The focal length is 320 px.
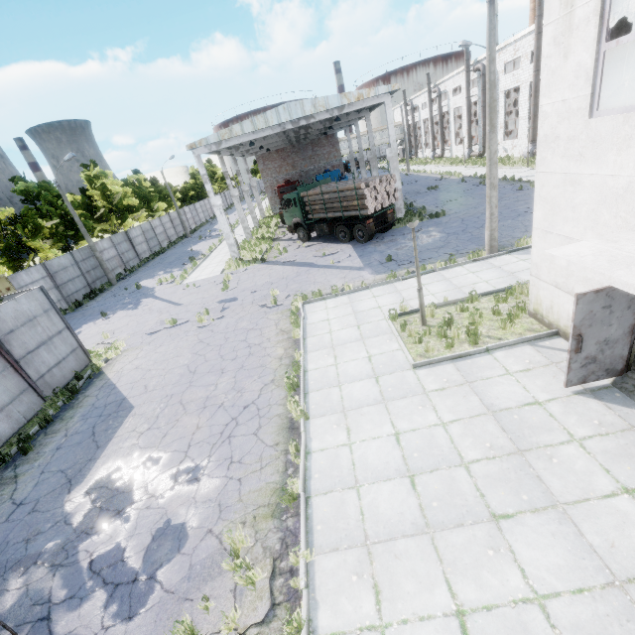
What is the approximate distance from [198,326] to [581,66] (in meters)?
14.5

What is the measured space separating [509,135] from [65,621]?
51.3 metres

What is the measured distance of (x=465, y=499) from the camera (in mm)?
5270

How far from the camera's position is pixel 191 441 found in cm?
813

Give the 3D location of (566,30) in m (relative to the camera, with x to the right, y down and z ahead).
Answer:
(4.65, -5.38, 5.94)

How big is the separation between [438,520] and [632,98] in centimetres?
953

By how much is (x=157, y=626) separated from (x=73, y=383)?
11168 mm

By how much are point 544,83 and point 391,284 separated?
7.97 metres

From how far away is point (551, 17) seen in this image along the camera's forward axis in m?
6.18

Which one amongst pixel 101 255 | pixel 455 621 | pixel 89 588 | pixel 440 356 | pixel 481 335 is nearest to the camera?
pixel 455 621

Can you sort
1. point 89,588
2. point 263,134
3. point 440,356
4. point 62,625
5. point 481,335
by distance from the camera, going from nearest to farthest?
1. point 62,625
2. point 89,588
3. point 440,356
4. point 481,335
5. point 263,134

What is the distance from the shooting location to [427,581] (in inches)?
175

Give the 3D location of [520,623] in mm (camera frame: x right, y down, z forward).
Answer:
(2471, 3728, 3867)

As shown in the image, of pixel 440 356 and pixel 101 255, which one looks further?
pixel 101 255

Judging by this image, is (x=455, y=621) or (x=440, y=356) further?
(x=440, y=356)

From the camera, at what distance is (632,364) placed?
6719 millimetres

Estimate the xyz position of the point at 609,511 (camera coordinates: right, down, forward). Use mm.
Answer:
(4271, 2835, 4641)

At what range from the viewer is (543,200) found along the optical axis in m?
7.59

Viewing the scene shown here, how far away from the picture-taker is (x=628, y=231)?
5.60m

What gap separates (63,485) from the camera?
7.87 meters

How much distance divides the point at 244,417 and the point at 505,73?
46.4 m

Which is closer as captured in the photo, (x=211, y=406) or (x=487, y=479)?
(x=487, y=479)

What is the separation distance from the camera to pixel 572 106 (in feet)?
20.3
